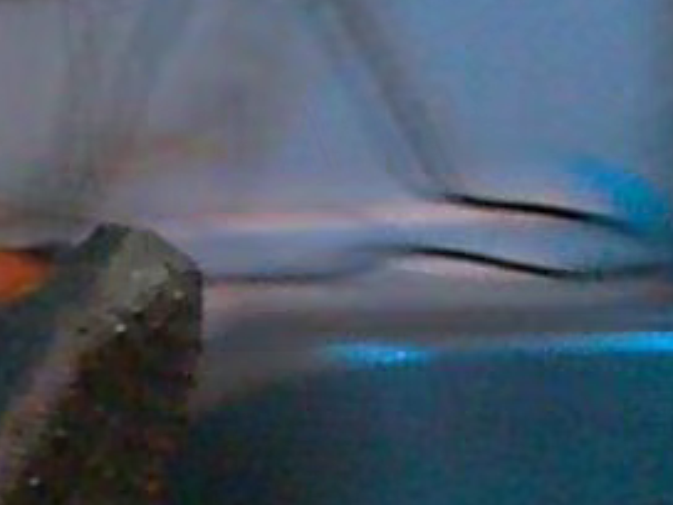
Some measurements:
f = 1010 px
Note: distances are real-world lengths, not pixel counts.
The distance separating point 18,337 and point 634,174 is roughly 18.2 inches.
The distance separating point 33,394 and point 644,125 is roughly 18.3 inches.
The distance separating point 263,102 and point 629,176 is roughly 8.7 inches.
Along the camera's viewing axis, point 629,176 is 19.7 inches out.
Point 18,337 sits 3.0 inches from the camera.
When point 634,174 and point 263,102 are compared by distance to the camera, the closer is point 634,174.
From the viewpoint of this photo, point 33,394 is 2.8 inches away.
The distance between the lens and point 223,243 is 25.0 inches.
